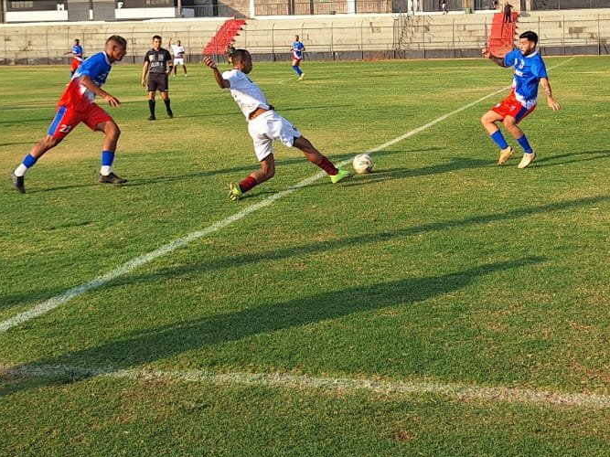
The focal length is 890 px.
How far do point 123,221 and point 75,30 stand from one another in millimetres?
52994

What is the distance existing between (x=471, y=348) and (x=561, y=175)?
6390 mm

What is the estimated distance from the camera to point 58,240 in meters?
9.10

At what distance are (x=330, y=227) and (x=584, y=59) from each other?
1401 inches

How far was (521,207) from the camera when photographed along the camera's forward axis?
973 cm

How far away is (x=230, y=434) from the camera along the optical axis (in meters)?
4.75

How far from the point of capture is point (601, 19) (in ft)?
155

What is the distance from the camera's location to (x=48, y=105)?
25931mm

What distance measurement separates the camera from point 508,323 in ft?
20.2

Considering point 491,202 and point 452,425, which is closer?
point 452,425

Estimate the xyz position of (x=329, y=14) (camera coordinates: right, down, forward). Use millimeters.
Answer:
(1746, -15336, 62269)

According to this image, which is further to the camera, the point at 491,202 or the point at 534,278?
the point at 491,202

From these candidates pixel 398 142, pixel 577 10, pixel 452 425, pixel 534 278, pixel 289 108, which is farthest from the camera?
pixel 577 10

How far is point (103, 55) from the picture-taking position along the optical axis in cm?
1187

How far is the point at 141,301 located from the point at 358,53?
45.5m

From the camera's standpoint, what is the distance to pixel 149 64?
1741cm

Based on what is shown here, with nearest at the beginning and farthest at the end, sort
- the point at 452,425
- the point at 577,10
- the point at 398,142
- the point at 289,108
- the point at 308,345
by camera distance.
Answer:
the point at 452,425
the point at 308,345
the point at 398,142
the point at 289,108
the point at 577,10

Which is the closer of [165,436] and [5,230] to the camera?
[165,436]

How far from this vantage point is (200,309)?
6.74 metres

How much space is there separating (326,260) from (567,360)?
288 centimetres

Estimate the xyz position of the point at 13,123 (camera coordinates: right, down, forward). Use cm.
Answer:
(-669, -246, 2093)

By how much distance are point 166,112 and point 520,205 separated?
13.3 meters

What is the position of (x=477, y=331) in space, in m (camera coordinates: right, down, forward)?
(1.16, 0.68, 6.00)
